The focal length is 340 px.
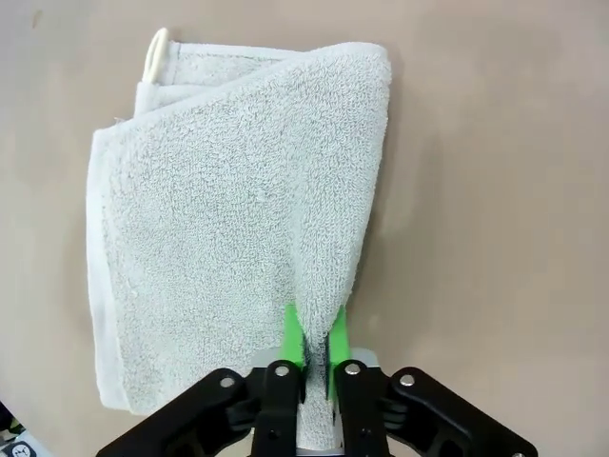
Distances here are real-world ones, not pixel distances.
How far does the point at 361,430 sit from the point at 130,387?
0.155 meters

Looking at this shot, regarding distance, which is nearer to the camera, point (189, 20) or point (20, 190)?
point (189, 20)

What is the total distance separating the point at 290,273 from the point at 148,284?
79mm

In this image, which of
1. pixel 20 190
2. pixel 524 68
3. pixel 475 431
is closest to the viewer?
pixel 475 431

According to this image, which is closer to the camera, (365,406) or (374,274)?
(365,406)

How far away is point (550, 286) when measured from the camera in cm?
14.5

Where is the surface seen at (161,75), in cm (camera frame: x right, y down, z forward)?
(-8.8, -9.7, 18.0)

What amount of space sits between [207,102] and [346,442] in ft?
0.499

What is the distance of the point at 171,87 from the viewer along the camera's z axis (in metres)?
0.176

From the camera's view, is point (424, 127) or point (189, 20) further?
point (189, 20)

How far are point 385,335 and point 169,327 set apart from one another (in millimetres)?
113

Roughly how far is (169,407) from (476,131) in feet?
0.548

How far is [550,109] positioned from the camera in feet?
0.440

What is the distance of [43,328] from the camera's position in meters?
0.244

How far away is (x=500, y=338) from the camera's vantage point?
15.4cm

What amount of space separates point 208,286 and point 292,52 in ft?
0.409

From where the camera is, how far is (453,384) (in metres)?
0.163

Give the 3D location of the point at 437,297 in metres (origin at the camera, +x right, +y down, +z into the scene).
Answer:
(0.064, 0.030, 0.160)

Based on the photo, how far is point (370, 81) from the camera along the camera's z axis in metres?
0.132

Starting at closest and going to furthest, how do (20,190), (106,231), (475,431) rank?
(475,431), (106,231), (20,190)

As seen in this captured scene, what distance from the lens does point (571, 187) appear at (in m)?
0.136

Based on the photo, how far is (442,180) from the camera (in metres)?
0.153

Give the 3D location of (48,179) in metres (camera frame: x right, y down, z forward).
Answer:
(-0.206, -0.045, 0.218)
